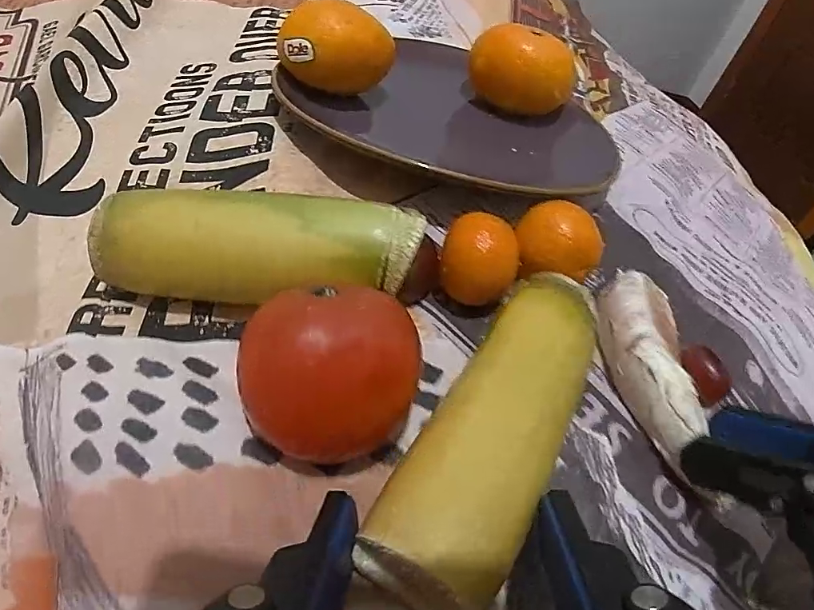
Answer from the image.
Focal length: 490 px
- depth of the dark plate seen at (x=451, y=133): 240 millimeters
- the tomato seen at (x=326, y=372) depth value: 111 millimeters
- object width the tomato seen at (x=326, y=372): 47 millimeters
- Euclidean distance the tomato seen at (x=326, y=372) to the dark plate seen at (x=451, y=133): 185 millimeters
